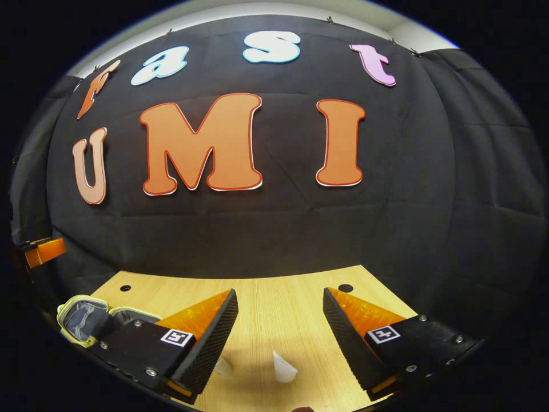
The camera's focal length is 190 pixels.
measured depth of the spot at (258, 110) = 438 mm.
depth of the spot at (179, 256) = 564 mm.
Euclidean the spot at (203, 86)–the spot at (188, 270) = 702 mm.
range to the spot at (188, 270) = 590 mm.
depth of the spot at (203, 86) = 394 mm.
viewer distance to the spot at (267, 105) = 438 mm.
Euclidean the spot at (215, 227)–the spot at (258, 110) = 404 mm.
